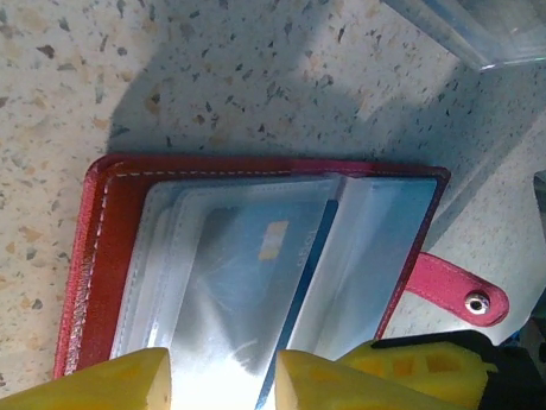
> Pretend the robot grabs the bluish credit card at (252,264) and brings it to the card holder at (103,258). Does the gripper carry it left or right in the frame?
left
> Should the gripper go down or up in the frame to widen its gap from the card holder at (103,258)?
down
